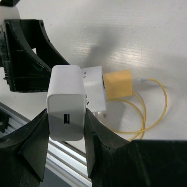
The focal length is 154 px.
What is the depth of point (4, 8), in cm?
21.0
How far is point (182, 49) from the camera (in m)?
0.252
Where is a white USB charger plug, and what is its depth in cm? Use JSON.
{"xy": [65, 97], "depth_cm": 11.7}
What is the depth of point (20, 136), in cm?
8.3
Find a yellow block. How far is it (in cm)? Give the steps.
Pixel: (117, 84)
Endpoints: (115, 71), (120, 96)
Size in pixels = sqrt((120 - 115)**2 + (96 - 71)**2) = 25 px
Actual size ~ 4.6 cm
Depth = focal length * actual size / size in pixels = 154 * 4.6 / 25 = 28.3 cm
